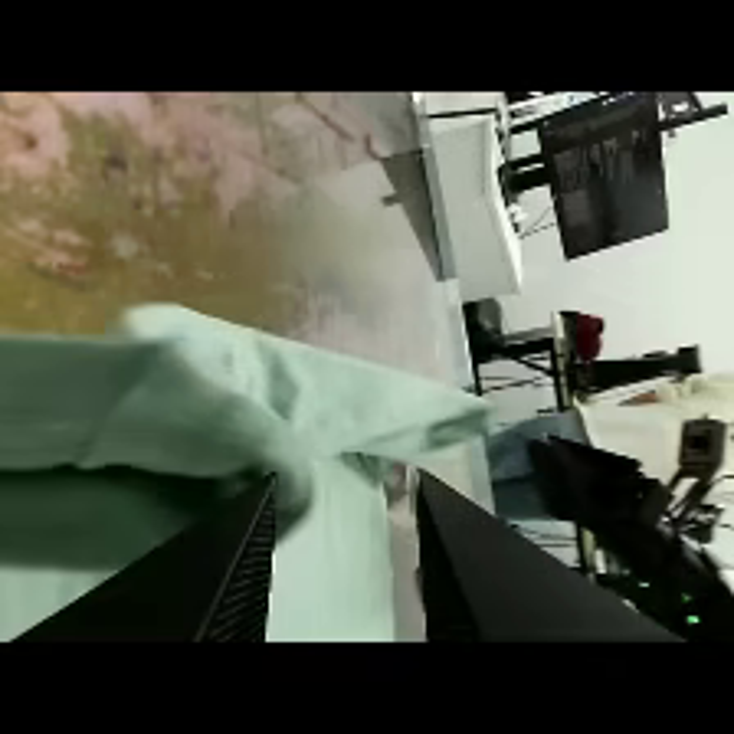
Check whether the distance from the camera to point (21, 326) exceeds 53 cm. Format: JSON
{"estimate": false}
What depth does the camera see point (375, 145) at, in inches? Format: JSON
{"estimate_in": 36.0}
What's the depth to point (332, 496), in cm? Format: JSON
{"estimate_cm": 61.6}
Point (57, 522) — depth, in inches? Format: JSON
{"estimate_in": 13.0}
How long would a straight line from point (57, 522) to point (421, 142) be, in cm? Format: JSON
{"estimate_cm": 93.3}
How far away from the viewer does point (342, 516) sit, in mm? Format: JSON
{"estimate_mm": 628}
